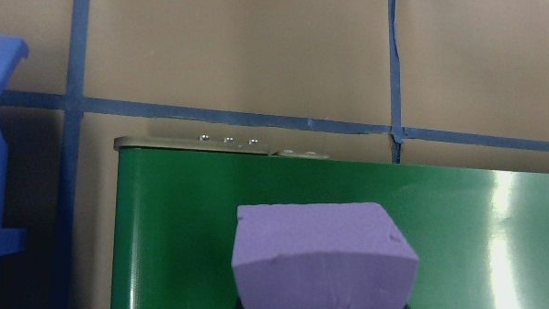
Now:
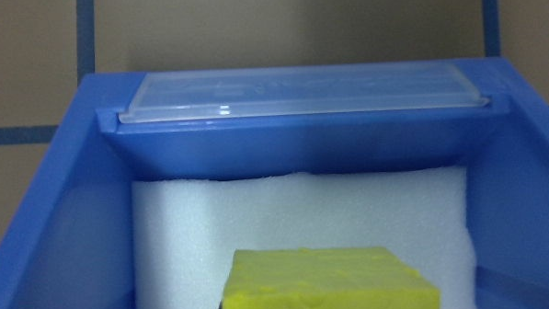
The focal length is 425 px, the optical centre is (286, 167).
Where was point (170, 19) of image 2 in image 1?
out of view
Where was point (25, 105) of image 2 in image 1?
out of view
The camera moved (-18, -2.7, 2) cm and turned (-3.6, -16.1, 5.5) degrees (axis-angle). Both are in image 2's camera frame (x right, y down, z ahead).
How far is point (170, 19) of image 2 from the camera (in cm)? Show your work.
Same point in image 1: out of view, so can't triangulate
Depth by eye ≈ 27.6 cm
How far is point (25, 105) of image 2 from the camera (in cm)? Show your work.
Same point in image 1: out of view, so can't triangulate
Depth by eye ≈ 26.9 cm
